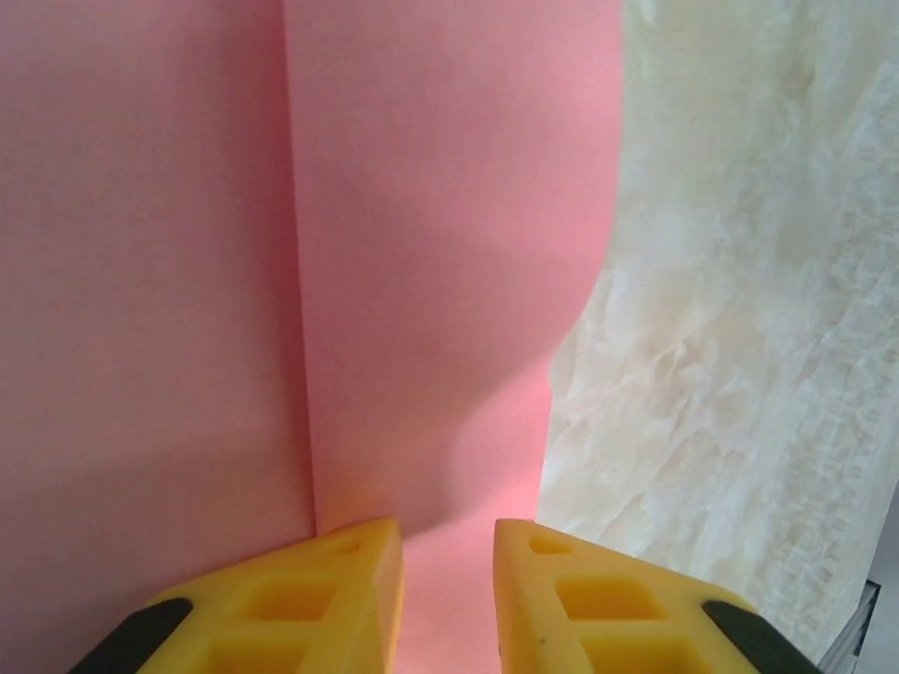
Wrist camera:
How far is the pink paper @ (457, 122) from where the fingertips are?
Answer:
Approx. 6.7 centimetres.
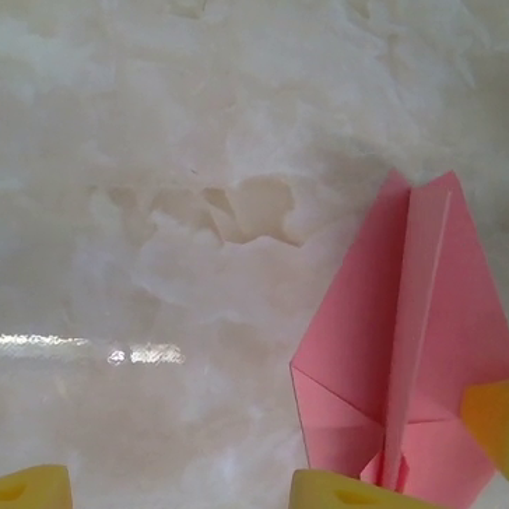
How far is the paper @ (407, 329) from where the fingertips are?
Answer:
Approx. 17.0 centimetres.
